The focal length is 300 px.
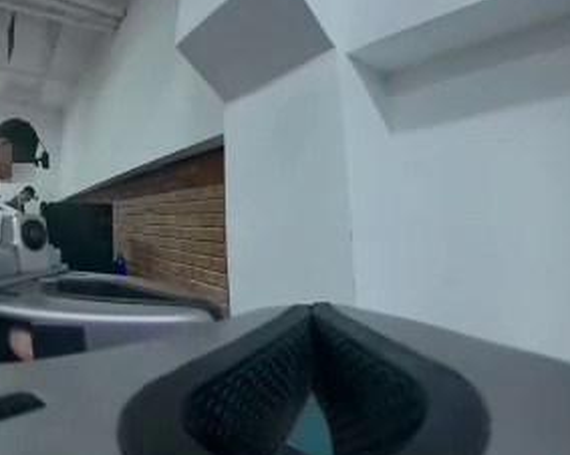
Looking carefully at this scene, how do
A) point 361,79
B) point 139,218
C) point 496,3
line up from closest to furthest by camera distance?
point 496,3
point 361,79
point 139,218

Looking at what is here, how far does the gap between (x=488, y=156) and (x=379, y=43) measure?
29.0cm

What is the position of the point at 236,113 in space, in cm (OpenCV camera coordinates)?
(-12.3, -27.7, 71.1)

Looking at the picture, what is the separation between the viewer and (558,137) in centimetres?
38.2

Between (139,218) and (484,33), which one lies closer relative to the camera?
(484,33)

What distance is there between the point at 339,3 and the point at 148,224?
151.4 centimetres

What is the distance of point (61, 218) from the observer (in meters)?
1.407

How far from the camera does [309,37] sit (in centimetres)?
49.4

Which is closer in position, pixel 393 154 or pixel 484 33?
pixel 484 33

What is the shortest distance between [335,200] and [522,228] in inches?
13.41

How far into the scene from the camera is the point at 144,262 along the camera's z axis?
1.737 metres

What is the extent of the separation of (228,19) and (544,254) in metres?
0.749

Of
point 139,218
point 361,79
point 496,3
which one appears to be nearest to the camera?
point 496,3

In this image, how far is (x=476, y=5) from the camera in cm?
32.5

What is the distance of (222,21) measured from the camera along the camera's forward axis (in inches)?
20.81

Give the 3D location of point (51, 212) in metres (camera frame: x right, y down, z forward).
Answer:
(-1.197, -0.025, 1.382)

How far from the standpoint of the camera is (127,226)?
191.1 centimetres

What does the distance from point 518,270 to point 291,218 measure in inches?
17.26

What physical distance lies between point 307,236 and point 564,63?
22.28 inches

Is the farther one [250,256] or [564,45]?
[250,256]

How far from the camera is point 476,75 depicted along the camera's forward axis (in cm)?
45.9

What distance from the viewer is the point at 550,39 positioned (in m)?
0.346

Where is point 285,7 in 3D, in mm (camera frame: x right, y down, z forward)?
(-6, -396, 457)
